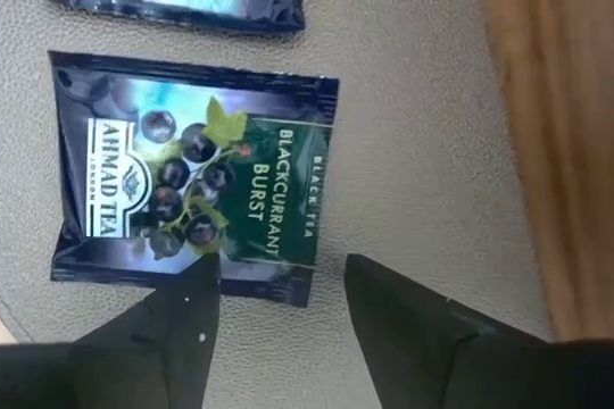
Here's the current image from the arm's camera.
To bring the tool in line with the dark blue tea packet at pixel [193, 141], nudge it left.
From where the picture was taken, the dark blue tea packet at pixel [193, 141] is about 4.0 in away.
To aim directly at the dark blue tea packet at pixel [193, 141], the end effector must shift, in its own camera frame, up.
